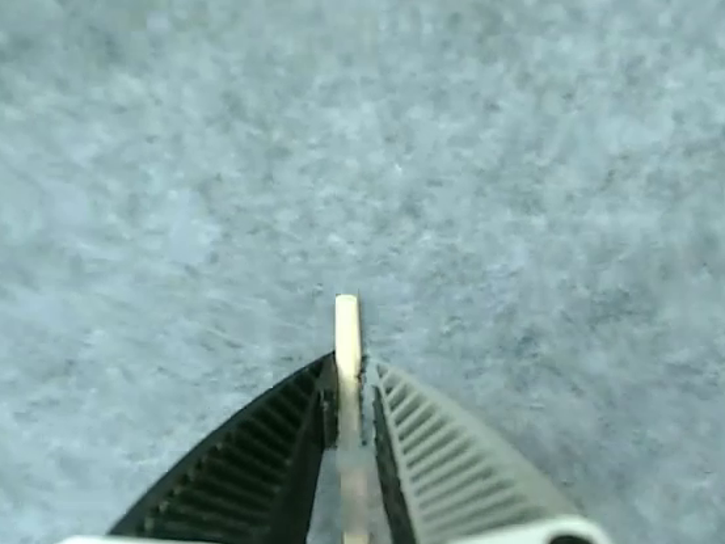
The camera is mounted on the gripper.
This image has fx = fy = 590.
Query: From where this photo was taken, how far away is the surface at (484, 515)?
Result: 0.08 m
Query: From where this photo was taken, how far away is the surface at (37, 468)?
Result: 0.13 m
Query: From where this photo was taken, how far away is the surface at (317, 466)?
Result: 0.11 m
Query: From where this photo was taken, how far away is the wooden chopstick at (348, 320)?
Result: 0.12 m
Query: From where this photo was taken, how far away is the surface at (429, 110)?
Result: 0.10 m
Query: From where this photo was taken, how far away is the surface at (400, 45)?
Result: 0.10 m
